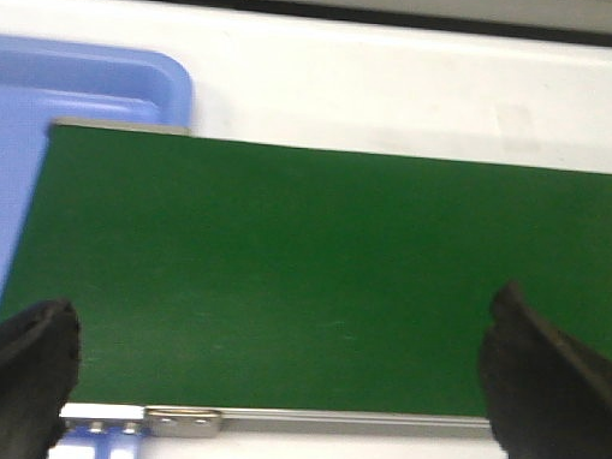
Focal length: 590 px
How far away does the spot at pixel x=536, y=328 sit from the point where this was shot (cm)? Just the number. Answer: 8.7
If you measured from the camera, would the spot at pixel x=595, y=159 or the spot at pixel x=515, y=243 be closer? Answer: spot at pixel x=515, y=243
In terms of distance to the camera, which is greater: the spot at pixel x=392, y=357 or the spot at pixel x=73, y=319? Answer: spot at pixel x=392, y=357
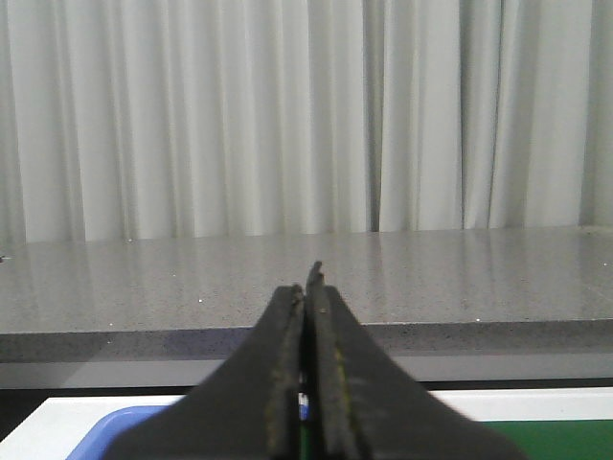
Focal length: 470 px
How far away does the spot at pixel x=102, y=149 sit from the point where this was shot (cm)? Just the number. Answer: 123.6
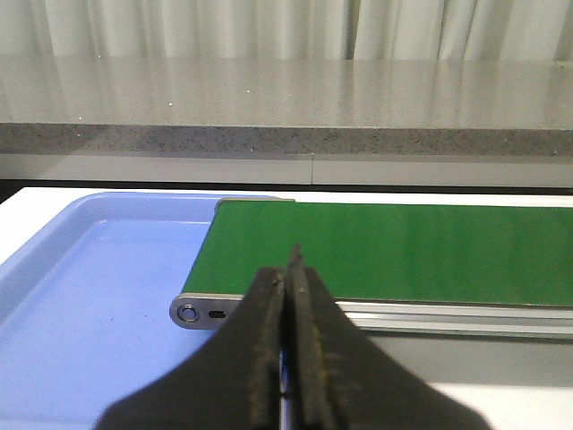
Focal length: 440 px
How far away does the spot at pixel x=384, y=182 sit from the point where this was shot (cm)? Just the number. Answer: 62.3
